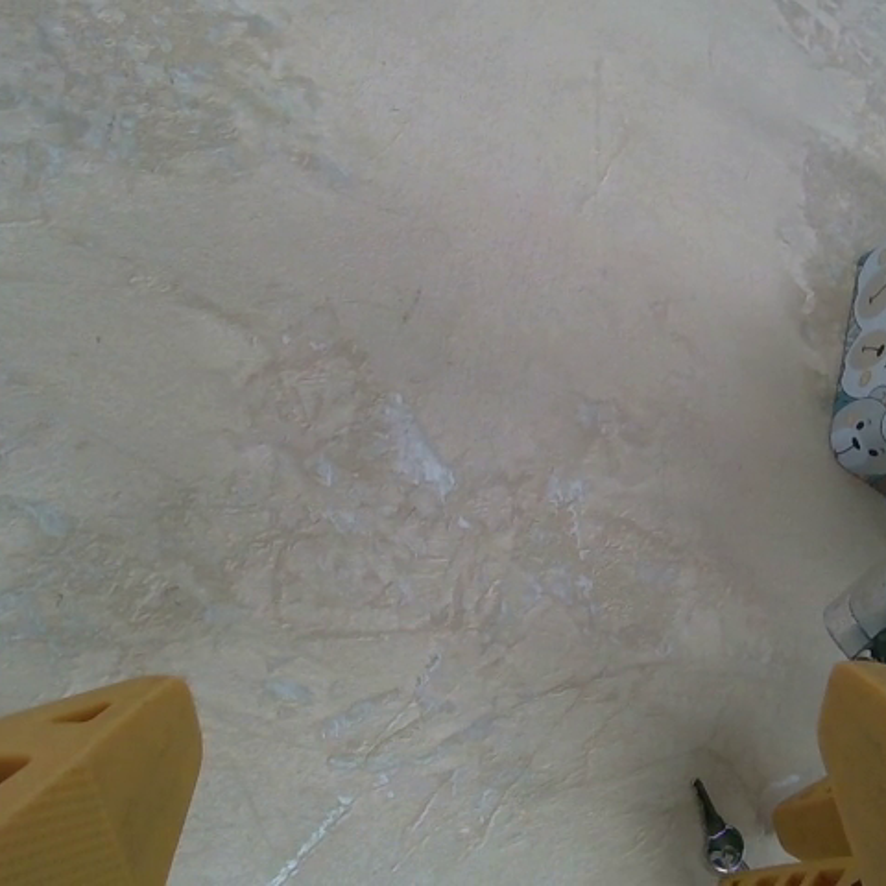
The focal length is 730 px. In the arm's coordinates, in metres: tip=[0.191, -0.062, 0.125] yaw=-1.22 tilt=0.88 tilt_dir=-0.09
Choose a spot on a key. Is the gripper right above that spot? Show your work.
Key: at (718, 827)
Where the gripper would land: (313, 693)
Offset right in the picture ≈ 0.137 m
Offset up in the picture ≈ -0.043 m
Picture right, in the arm's axes = (cos(yaw), sin(yaw)) = (cos(-1.22), sin(-1.22)) = (0.344, -0.939)
Picture up, in the arm's axes = (-sin(yaw), cos(yaw)) = (0.939, 0.344)
Move = offset right · picture right + offset up · picture up = 0.137 · (0.344, -0.939) + (-0.043) · (0.939, 0.344) = (0.007, -0.143) m
New position = tip + move = (0.191, -0.062) + (0.007, -0.143) = (0.198, -0.205) m
Length of the move = √(0.007² + (-0.143)²) = 0.143 m
Lined up (within 0.02 m)? 0.143 ≥ 0.02, so no
